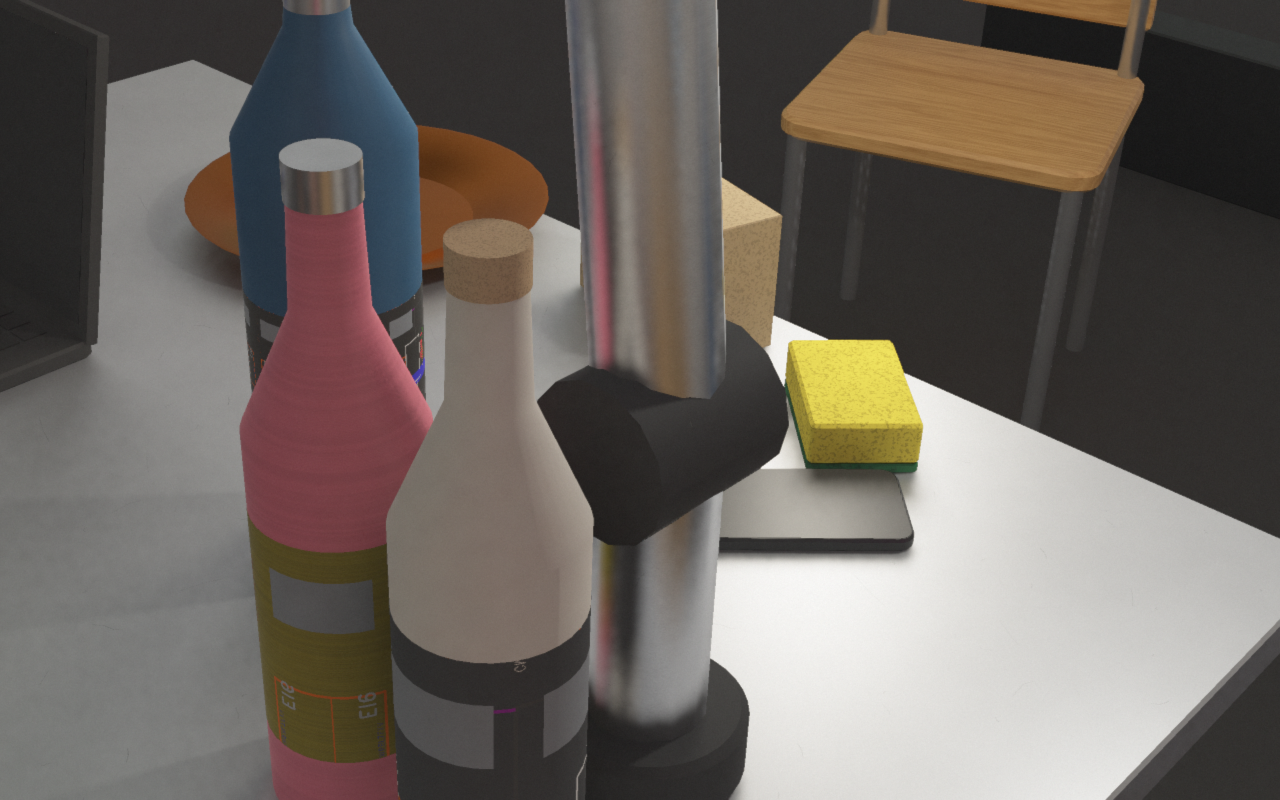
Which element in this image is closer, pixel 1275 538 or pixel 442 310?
pixel 1275 538

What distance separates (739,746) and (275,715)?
7.95 inches

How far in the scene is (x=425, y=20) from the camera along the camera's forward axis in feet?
13.148

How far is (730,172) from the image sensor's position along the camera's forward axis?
131.56 inches

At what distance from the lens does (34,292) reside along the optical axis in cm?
111.2

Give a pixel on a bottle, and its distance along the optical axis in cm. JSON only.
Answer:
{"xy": [490, 557], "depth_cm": 60.7}

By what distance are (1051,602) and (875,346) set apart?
8.81 inches

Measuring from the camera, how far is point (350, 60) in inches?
31.11

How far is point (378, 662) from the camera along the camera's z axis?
0.714 meters

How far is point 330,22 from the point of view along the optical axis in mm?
782

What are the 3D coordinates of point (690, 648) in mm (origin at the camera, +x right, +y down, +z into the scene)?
(22, 106, 743)

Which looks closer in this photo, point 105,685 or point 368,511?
point 368,511

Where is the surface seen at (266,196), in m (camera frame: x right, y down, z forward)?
(-0.171, -0.093, 0.799)

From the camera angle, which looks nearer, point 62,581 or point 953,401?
point 62,581

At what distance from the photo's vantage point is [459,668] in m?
0.630

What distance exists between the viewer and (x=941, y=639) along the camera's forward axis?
887 millimetres

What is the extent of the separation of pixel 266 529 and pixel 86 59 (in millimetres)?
454

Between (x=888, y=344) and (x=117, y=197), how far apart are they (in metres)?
0.593

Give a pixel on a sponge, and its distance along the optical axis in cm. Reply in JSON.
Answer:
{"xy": [852, 405], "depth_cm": 101.6}
